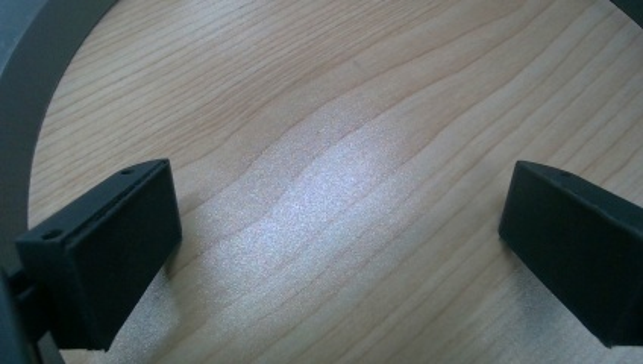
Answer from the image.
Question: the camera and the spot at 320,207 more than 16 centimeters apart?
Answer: no

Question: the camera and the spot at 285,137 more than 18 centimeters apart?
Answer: no

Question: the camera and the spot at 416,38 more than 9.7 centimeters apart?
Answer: yes

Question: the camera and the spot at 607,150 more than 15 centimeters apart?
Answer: no

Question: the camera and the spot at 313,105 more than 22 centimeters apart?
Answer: no

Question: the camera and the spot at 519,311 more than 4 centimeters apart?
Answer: yes

